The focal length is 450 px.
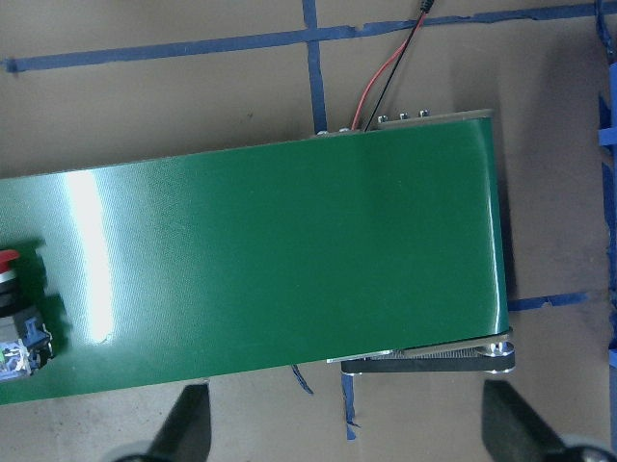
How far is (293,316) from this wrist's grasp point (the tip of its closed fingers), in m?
0.146

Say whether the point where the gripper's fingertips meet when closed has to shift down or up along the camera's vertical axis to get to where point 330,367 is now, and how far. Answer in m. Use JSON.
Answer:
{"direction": "down", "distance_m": 0.059}

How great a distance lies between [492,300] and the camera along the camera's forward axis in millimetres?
310

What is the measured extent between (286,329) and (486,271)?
14.2 centimetres

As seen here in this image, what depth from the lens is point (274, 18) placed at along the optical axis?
352 millimetres

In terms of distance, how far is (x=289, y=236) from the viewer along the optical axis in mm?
300

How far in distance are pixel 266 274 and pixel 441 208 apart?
0.413 feet

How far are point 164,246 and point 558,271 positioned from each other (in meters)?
0.322

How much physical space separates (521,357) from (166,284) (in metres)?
0.304

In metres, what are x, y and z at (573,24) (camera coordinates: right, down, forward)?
(0.214, -0.169, 0.363)

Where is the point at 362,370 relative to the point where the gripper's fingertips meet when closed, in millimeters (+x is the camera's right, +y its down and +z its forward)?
(27, 47, 176)

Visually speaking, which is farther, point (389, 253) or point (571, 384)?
point (571, 384)

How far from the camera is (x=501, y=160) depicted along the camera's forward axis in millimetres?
371

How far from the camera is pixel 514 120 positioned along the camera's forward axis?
369 millimetres

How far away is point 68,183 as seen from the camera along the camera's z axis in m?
0.288

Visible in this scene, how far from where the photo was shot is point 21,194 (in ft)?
0.946

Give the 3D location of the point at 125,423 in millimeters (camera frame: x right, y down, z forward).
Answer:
(-158, 165, 383)

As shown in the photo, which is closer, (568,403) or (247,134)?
(247,134)

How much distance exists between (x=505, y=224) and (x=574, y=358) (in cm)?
13.7

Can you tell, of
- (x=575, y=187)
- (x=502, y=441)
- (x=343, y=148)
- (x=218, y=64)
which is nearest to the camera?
(x=502, y=441)

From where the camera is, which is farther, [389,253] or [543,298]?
[543,298]

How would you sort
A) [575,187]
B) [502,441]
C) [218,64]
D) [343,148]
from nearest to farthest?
[502,441] → [343,148] → [218,64] → [575,187]

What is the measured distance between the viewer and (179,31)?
0.350 m

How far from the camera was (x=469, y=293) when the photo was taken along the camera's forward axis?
309mm

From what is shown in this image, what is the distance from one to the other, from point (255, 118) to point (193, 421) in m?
0.273

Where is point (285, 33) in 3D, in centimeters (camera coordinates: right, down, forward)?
(-1.9, -15.6, 35.4)

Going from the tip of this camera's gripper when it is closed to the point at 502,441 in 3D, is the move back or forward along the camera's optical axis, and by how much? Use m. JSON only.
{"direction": "back", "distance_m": 0.031}
